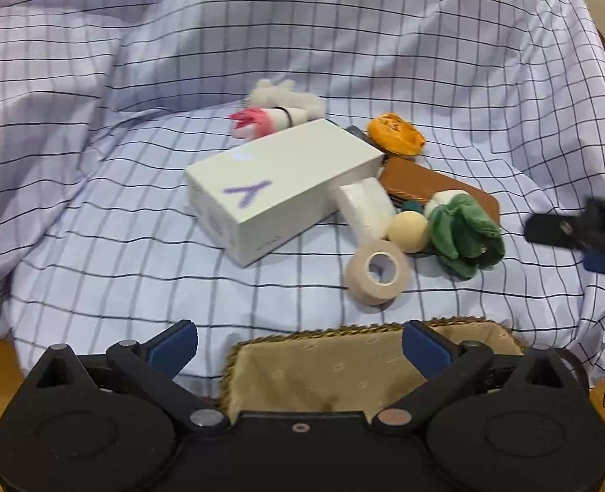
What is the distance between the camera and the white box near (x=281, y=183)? roughly 25.3 centimetres
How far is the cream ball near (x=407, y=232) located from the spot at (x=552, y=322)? roughly 18.9 centimetres
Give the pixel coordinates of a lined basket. (x=342, y=372)
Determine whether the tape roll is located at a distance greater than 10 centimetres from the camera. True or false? true
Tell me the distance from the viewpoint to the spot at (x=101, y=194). roughly 29.3 centimetres
